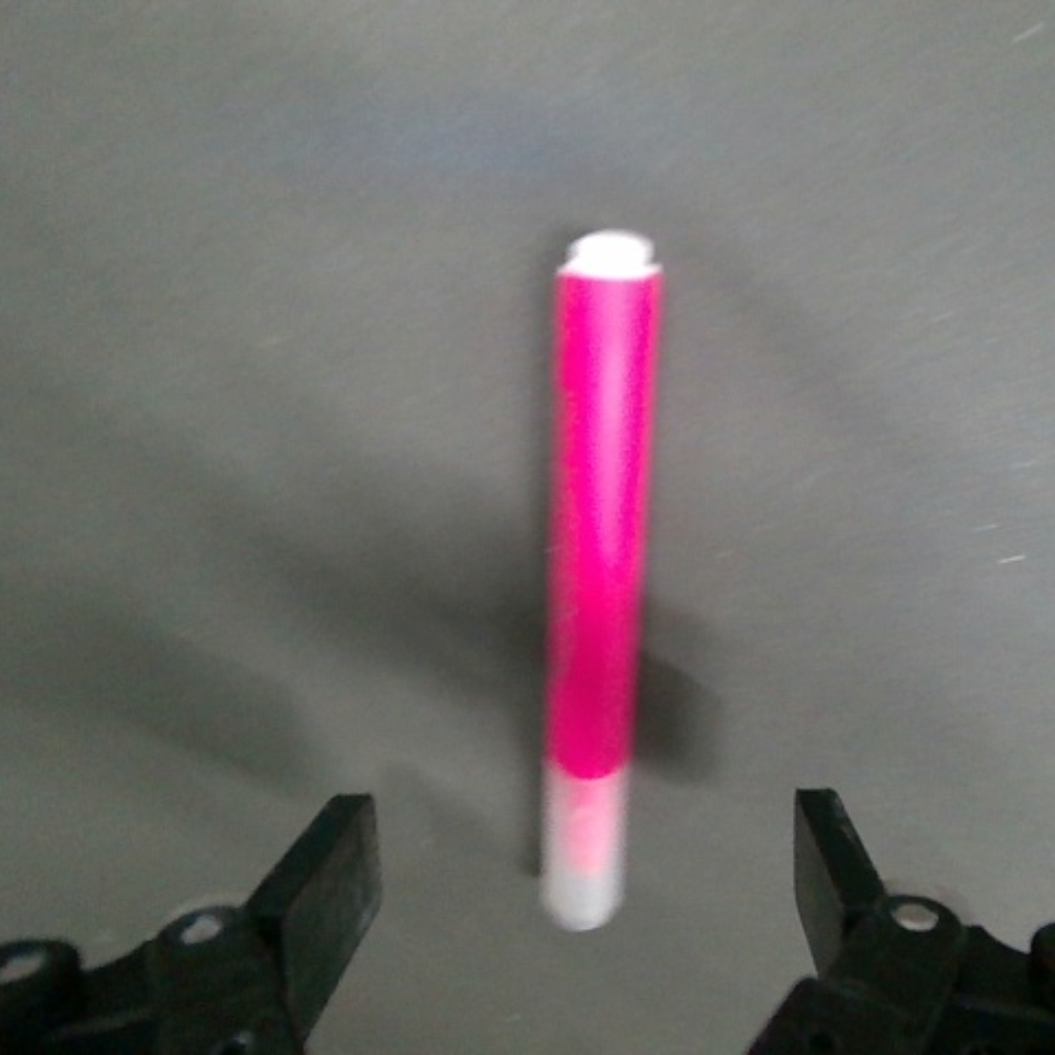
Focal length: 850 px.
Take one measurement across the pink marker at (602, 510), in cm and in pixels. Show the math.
Actual size ≈ 13.6 cm
Opposite edges: (592, 927), (610, 232)
Size in the image = sqrt((610 - 592)^2 + (927 - 232)^2) = 695 px
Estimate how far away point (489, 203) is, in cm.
14.0
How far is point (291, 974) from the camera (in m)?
0.116
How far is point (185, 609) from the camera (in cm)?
16.0
